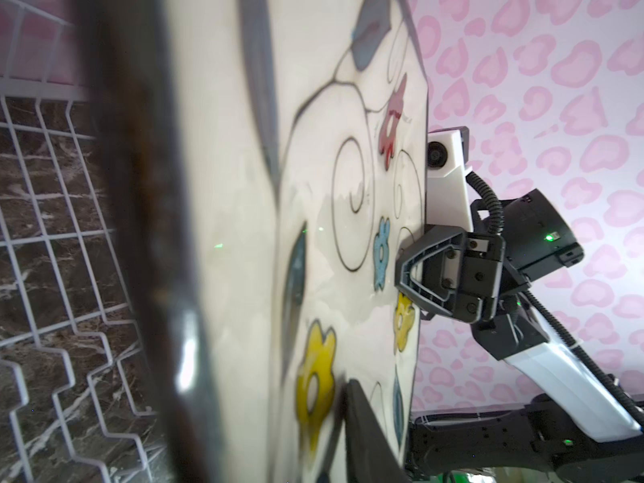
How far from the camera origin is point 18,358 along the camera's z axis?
0.743 feet

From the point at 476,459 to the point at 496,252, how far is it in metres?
0.402

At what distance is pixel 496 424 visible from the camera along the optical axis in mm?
446

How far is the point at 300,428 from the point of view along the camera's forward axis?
73mm

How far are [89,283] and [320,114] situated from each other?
0.341 meters

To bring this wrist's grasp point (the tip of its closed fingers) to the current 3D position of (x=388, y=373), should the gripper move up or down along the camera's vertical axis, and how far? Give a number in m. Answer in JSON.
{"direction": "down", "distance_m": 0.020}

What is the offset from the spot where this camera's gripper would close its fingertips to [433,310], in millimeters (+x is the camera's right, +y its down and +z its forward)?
(89, 0, 117)

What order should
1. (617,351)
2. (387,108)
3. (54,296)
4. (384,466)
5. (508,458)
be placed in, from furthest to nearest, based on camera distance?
(617,351) > (508,458) > (54,296) > (387,108) > (384,466)

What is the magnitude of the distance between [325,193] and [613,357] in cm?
94.7

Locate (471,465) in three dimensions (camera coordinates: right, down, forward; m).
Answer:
(0.237, 0.334, 0.439)

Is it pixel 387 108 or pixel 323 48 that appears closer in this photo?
pixel 323 48

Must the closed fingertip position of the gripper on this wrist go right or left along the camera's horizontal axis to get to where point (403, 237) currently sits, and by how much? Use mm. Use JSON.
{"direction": "right", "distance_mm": 56}

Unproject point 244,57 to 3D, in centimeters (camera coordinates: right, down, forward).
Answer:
(-1.3, -2.9, 4.5)

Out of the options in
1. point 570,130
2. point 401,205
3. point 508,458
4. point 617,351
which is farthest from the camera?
point 617,351

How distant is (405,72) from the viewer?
0.499 ft

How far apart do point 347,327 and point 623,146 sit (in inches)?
29.59

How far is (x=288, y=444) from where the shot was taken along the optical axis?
0.222ft

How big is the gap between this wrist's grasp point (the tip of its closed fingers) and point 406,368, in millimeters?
128

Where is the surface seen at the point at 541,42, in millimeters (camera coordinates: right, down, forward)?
(417, -354, 528)

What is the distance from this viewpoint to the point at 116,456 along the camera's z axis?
0.858 feet

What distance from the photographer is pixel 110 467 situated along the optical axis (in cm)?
25.5

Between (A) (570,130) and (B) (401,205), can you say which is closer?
(B) (401,205)

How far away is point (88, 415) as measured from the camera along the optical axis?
0.253 m

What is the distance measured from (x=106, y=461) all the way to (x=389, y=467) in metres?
0.332

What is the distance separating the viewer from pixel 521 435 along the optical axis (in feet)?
1.362

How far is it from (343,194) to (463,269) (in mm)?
175

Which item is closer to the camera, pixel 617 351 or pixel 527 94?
pixel 527 94
